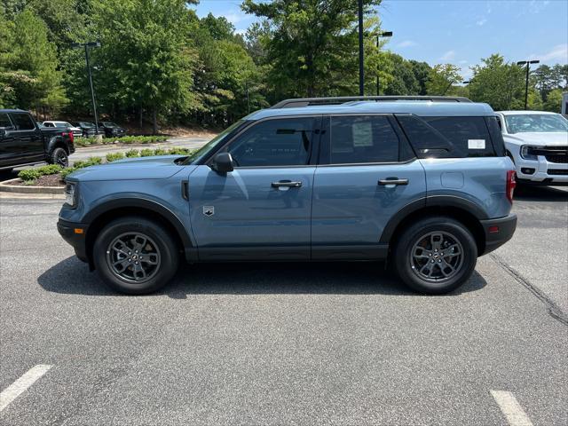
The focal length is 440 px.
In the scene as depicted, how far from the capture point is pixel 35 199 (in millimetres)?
10008

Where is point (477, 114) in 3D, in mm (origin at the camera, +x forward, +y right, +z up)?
(4270, 1872, 960)

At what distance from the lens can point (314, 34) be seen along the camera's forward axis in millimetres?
20141

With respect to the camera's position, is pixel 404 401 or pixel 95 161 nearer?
pixel 404 401

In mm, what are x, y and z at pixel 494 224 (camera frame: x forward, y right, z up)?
(4281, 2050, -117)

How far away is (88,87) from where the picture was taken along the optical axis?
1708 inches

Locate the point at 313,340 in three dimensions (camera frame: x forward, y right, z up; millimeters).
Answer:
(3438, 232, -995)

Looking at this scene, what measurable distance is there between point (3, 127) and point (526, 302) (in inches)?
495

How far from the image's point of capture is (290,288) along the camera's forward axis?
4.54 metres

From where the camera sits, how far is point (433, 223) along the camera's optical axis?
4227mm

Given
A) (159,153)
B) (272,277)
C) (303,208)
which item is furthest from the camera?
(159,153)

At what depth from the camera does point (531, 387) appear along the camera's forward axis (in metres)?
2.81

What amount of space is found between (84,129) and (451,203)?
3813 cm

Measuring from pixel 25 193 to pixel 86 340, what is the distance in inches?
339

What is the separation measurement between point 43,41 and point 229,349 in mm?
42532

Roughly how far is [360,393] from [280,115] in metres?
2.63

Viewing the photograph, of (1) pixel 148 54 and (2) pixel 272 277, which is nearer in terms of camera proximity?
(2) pixel 272 277

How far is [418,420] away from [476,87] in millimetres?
56032

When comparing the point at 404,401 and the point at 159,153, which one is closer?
the point at 404,401

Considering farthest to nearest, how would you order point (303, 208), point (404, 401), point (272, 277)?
1. point (272, 277)
2. point (303, 208)
3. point (404, 401)

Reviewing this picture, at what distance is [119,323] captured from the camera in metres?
3.77

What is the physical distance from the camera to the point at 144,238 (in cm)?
429

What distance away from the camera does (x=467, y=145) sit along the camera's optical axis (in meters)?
4.27
